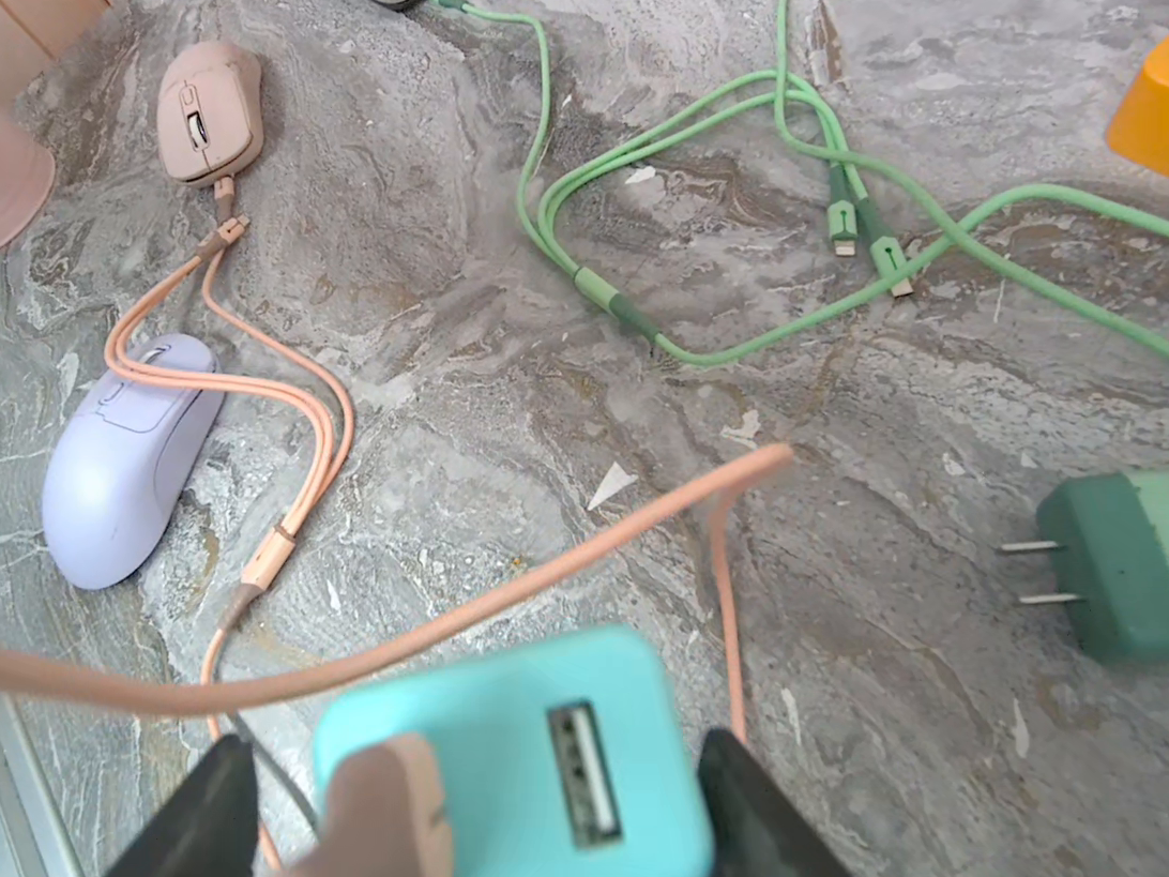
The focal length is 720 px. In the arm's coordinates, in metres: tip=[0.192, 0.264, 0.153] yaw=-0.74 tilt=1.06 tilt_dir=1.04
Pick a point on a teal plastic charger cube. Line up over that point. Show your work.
Teal plastic charger cube: at (648, 801)
Going straight down, the gripper lands at: (484, 774)
Offset right in the picture ≈ 0.024 m
Offset up in the picture ≈ -0.004 m
Picture right, in the arm's axes = (cos(yaw), sin(yaw)) = (cos(-0.74), sin(-0.74)) = (0.738, -0.674)
Picture up, in the arm's axes = (-sin(yaw), cos(yaw)) = (0.674, 0.738)
Move = offset right * picture right + offset up * picture up = 0.024 * (0.738, -0.674) + (-0.004) * (0.674, 0.738) = (0.015, -0.019) m
Goal = tip + move = (0.192, 0.264) + (0.015, -0.019) = (0.207, 0.245) m
Distance to move = sqrt(0.015^2 + (-0.019)^2) = 0.024 m
Lined up before the move (within 0.02 m)? 0.024 >= 0.02, so no
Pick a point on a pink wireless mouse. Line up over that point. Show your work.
Pink wireless mouse: at (210, 116)
Going straight down, the gripper lands at: (484, 774)
Offset right in the picture ≈ -0.202 m
Offset up in the picture ≈ 0.315 m
Picture right, in the arm's axes = (cos(yaw), sin(yaw)) = (cos(-0.74), sin(-0.74)) = (0.738, -0.674)
Picture up, in the arm's axes = (-sin(yaw), cos(yaw)) = (0.674, 0.738)
Move = offset right * picture right + offset up * picture up = -0.202 * (0.738, -0.674) + 0.315 * (0.674, 0.738) = (0.063, 0.369) m
Goal = tip + move = (0.192, 0.264) + (0.063, 0.369) = (0.255, 0.633) m
Distance to move = sqrt(0.063^2 + 0.369^2) = 0.374 m
Lined up before the move (within 0.02 m)? 0.374 >= 0.02, so no
